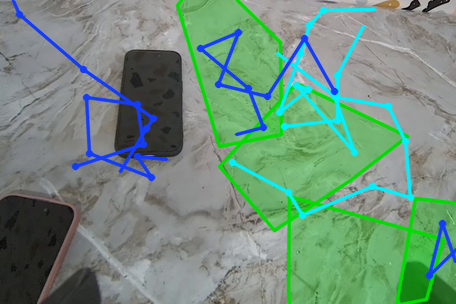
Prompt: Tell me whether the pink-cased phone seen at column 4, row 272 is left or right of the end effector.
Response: Left

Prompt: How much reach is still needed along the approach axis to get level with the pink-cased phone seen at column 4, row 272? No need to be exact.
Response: Roughly 0.11 meters

